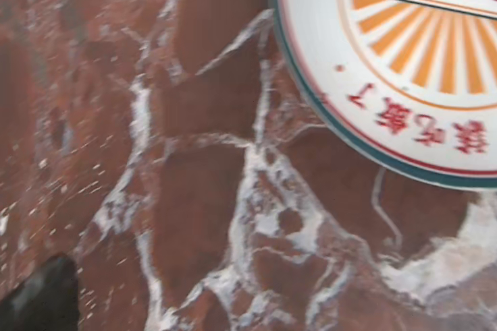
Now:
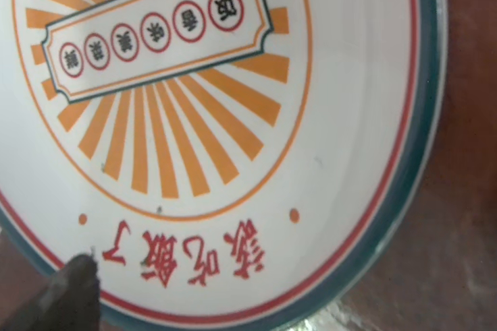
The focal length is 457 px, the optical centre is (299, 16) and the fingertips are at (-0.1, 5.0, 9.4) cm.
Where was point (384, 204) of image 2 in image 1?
out of view
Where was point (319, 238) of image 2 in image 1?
out of view
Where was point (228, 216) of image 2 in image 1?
[462, 113]
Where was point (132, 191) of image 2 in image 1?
[388, 68]
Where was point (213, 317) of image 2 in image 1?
[431, 165]
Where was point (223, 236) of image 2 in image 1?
[452, 124]
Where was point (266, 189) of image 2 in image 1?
out of view
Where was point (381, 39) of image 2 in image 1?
out of view
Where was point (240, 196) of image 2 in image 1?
[478, 105]
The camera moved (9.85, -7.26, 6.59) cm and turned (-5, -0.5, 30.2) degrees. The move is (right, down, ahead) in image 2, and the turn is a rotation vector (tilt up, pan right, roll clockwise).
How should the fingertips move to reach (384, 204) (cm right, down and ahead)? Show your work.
Same point in image 1: out of view, so can't triangulate
Depth ≈ 10.4 cm
Right of the camera ≈ 1.9 cm
Down from the camera ≈ 4.0 cm
From the fingertips = (right, down, depth) - fingertips = (1.9, 4.0, 10.4) - (-0.1, 5.0, 9.4) = (2.0, -1.0, 1.0) cm
If I closed now, would that point be between the fingertips? maybe
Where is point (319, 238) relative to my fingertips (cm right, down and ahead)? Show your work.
Same point in image 1: out of view, so can't triangulate
Depth ≈ 11.4 cm
Right of the camera ≈ 0.5 cm
Down from the camera ≈ 5.2 cm
From the fingertips = (right, down, depth) - fingertips = (0.5, 5.2, 11.4) - (-0.1, 5.0, 9.4) = (0.6, 0.2, 2.0) cm
If I closed now, would that point be between the fingertips? no
